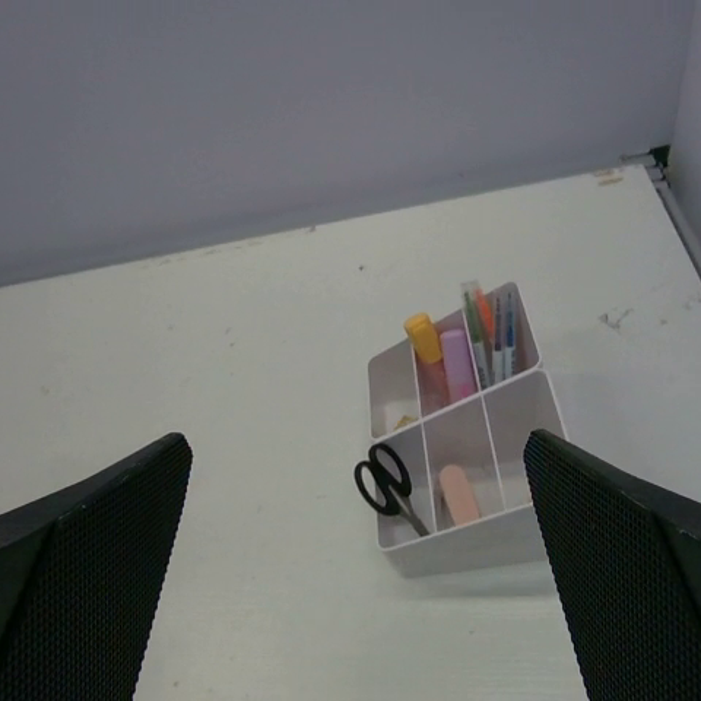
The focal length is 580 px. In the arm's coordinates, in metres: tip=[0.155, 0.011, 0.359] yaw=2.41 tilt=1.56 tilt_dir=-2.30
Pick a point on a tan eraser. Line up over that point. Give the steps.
Tan eraser: pixel (456, 485)
Where the gripper would land: (491, 681)
Error right in the image ≈ -0.006 m
Error up in the image ≈ 0.133 m
Image right, in the arm's axes = (cos(yaw), sin(yaw)) = (cos(2.41), sin(2.41)) = (-0.744, 0.668)
Image up, in the arm's axes = (-sin(yaw), cos(yaw)) = (-0.668, -0.744)
Move = error right * image right + error up * image up = -0.006 * (-0.744, 0.668) + 0.133 * (-0.668, -0.744) = (-0.084, -0.103) m
Goal = tip + move = (0.155, 0.011) + (-0.084, -0.103) = (0.071, -0.092) m
Length of the move = sqrt((-0.084)^2 + (-0.103)^2) = 0.133 m
Lined up to begin with (within 0.02 m)? 0.133 >= 0.02, so no
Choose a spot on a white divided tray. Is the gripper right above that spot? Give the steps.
White divided tray: pixel (465, 430)
Where the gripper would land: (491, 681)
Error right in the image ≈ 0.009 m (as if seen from straight overhead; perspective puts the point's pixel left of the landing spot)
Error up in the image ≈ 0.172 m
Image right, in the arm's axes = (cos(yaw), sin(yaw)) = (cos(2.41), sin(2.41)) = (-0.744, 0.668)
Image up, in the arm's axes = (-sin(yaw), cos(yaw)) = (-0.668, -0.744)
Move = error right * image right + error up * image up = 0.009 * (-0.744, 0.668) + 0.172 * (-0.668, -0.744) = (-0.122, -0.122) m
Goal = tip + move = (0.155, 0.011) + (-0.122, -0.122) = (0.033, -0.111) m
Length of the move = sqrt((-0.122)^2 + (-0.122)^2) = 0.173 m
Lined up (within 0.02 m)? 0.173 >= 0.02, so no
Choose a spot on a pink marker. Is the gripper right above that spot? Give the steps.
Pink marker: pixel (456, 349)
Where the gripper would land: (491, 681)
Error right in the image ≈ 0.011 m (as if seen from straight overhead; perspective puts the point's pixel left of the landing spot)
Error up in the image ≈ 0.244 m
Image right, in the arm's axes = (cos(yaw), sin(yaw)) = (cos(2.41), sin(2.41)) = (-0.744, 0.668)
Image up, in the arm's axes = (-sin(yaw), cos(yaw)) = (-0.668, -0.744)
Move = error right * image right + error up * image up = 0.011 * (-0.744, 0.668) + 0.244 * (-0.668, -0.744) = (-0.171, -0.174) m
Goal = tip + move = (0.155, 0.011) + (-0.171, -0.174) = (-0.016, -0.163) m
Length of the move = sqrt((-0.171)^2 + (-0.174)^2) = 0.244 m
Lined up (within 0.02 m)? 0.244 >= 0.02, so no
